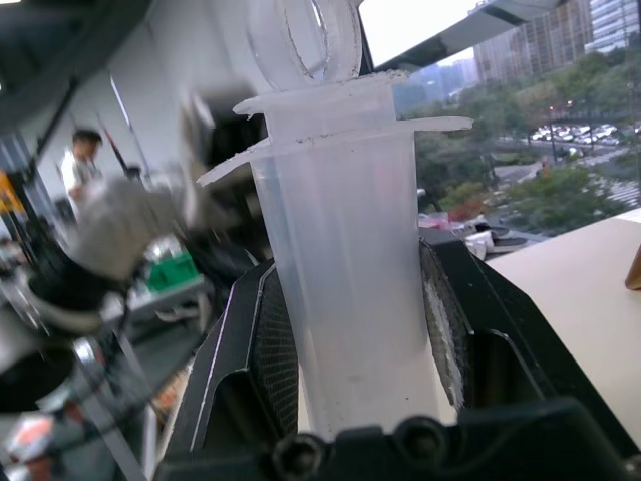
I'd like the distance from the camera to the spot at x=395, y=300. Reply in plain English.
The depth of the spot at x=395, y=300 is 85 millimetres.
i need the depth for the spot at x=348, y=231
Reply in plain English.
The spot at x=348, y=231 has a depth from the camera of 79 millimetres.
What's the camera depth reading for the spot at x=380, y=380? Reply in plain English.
The distance from the camera to the spot at x=380, y=380 is 92 millimetres.
